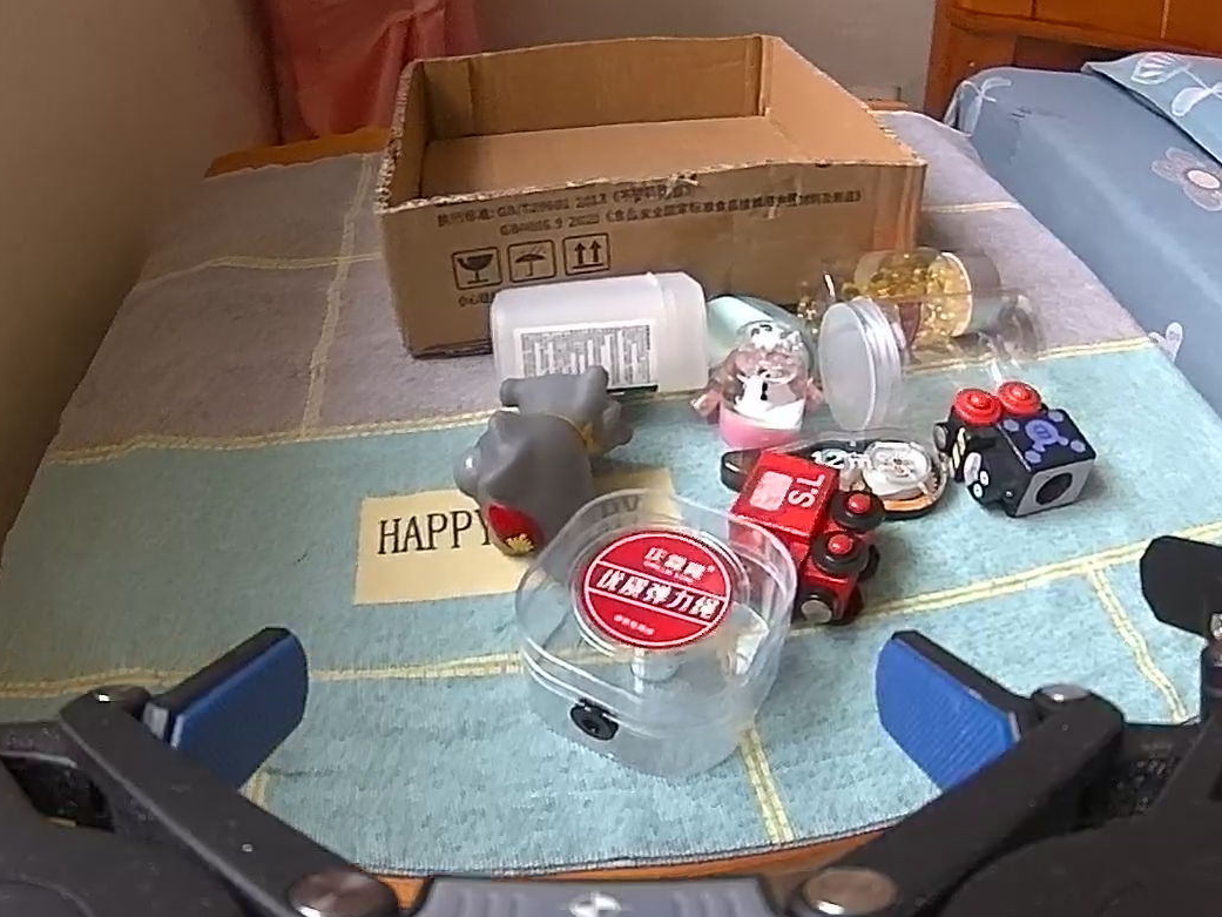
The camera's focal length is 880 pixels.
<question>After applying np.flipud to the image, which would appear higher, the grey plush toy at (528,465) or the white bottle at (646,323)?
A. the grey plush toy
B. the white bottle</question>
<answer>A.</answer>
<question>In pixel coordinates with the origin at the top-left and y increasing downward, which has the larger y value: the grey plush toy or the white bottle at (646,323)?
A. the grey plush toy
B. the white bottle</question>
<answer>A.</answer>
